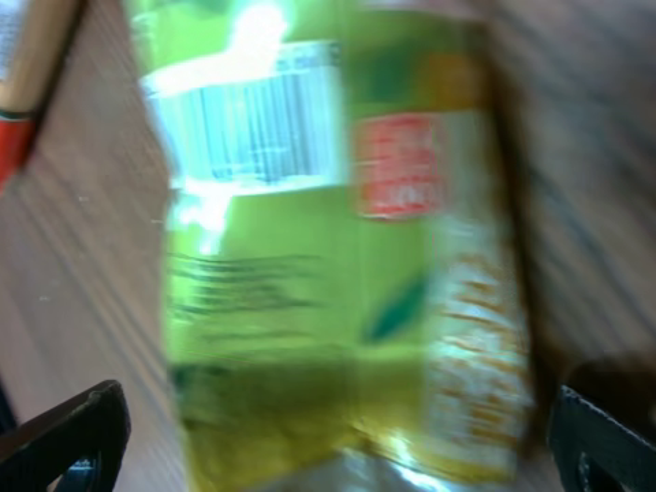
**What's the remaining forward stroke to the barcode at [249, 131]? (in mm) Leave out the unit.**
7

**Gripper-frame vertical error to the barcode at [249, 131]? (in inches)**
up by 2.2

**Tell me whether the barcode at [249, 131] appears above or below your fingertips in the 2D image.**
above

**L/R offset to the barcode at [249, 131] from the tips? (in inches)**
left by 0.6

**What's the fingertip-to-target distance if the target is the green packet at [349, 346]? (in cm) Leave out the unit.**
1.8

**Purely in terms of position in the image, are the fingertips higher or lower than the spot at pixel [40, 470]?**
higher

